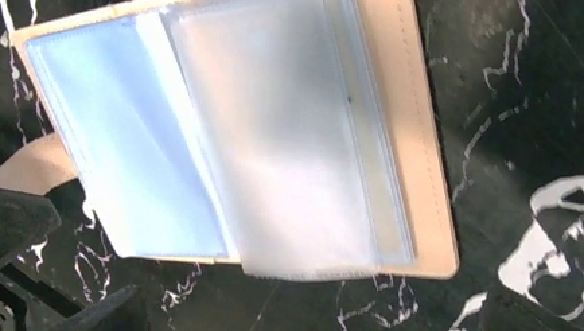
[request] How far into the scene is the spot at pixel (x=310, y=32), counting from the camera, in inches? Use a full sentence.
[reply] Relative to the camera, the spot at pixel (x=310, y=32) sits at a depth of 6.7 in.
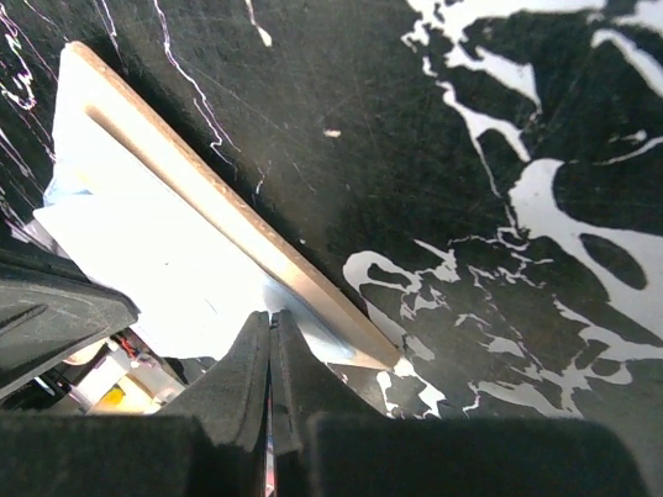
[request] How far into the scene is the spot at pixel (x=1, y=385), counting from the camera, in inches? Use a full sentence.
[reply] Relative to the camera, the spot at pixel (x=1, y=385) sits at a depth of 8.2 in.
